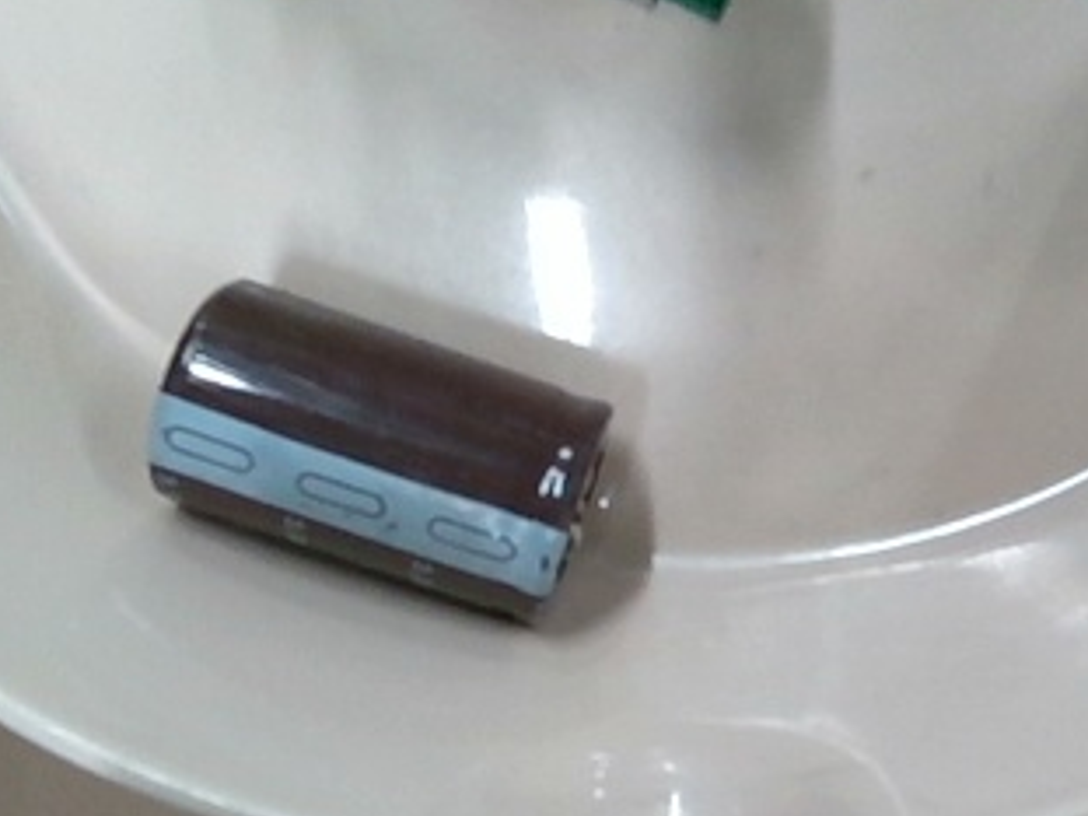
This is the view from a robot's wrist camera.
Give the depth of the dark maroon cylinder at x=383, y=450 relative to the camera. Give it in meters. 0.241
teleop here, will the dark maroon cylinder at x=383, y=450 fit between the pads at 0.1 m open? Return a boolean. true
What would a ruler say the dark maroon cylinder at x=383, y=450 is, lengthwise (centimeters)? 7.6
